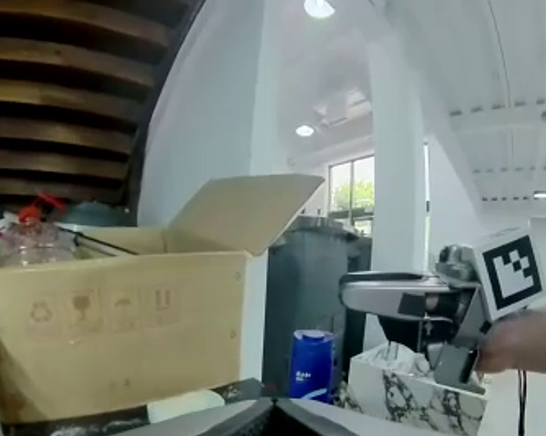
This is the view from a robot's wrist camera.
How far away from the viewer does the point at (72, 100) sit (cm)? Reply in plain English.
The camera is separated from the point at (72, 100) by 138.7cm.
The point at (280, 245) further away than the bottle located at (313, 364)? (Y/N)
Y.
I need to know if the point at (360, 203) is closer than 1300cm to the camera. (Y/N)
Y.
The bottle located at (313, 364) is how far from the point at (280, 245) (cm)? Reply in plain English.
Taking depth into account, the point at (280, 245) and the bottle located at (313, 364) are 74.9cm apart.
